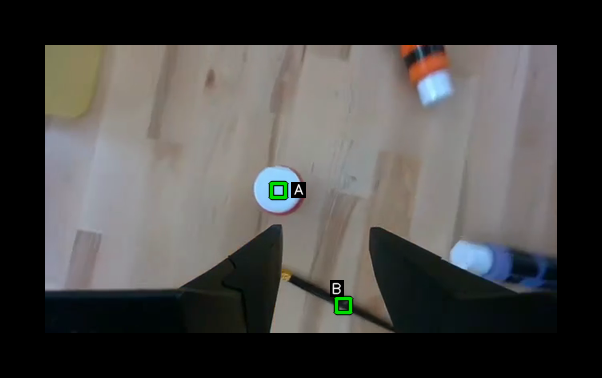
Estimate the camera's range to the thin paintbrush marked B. Roughly 241 mm from the viewpoint.
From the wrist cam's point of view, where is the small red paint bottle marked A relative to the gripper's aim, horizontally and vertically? 24 mm to the left and 6 mm up, roughly.
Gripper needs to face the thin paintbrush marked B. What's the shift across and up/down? It needs 27 mm to the right and 127 mm down.
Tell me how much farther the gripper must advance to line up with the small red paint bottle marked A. Close to 40 mm.
